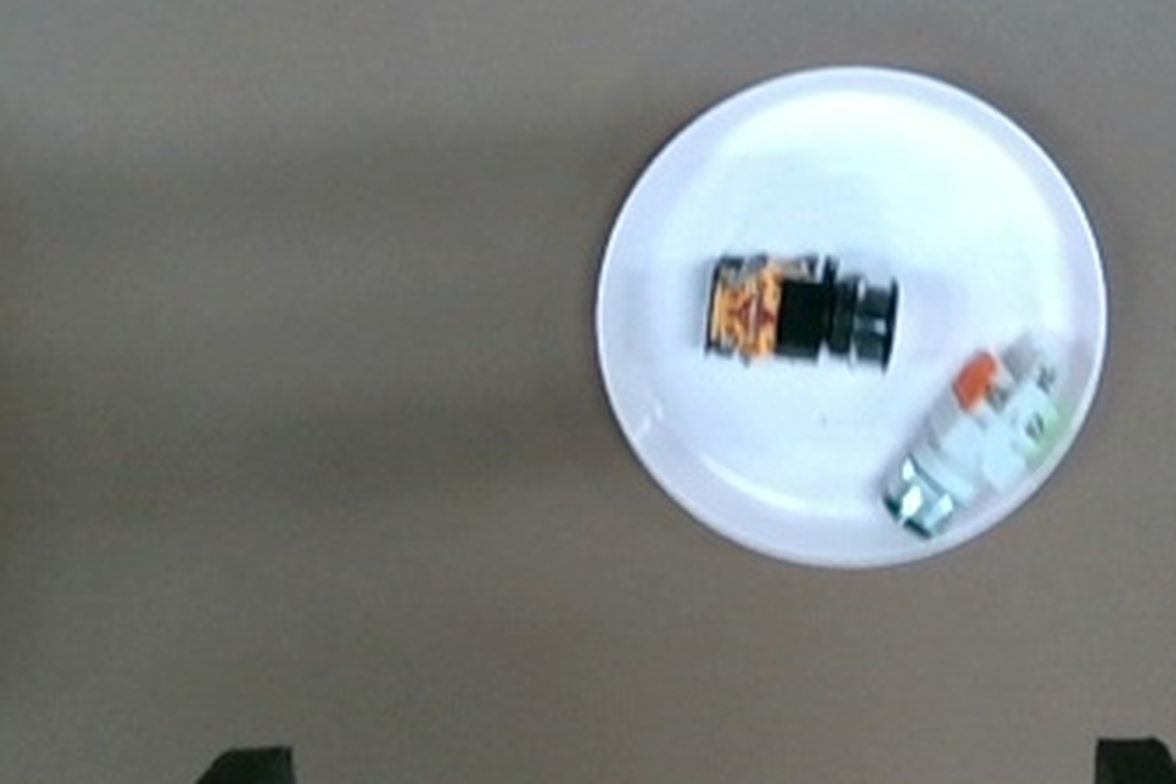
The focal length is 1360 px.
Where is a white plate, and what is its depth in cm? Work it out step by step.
Location: (890, 173)
Edge pixels: (596, 316), (1104, 316)
Size in the image = 1104 − 596 = 508 px
True size ≈ 18.5 cm
Distance from the camera = focal length × true size ÷ size in the image = 1360 × 18.5 ÷ 508 = 49.5 cm
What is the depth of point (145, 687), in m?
0.538
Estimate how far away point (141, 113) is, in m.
0.494
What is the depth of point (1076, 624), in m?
0.534
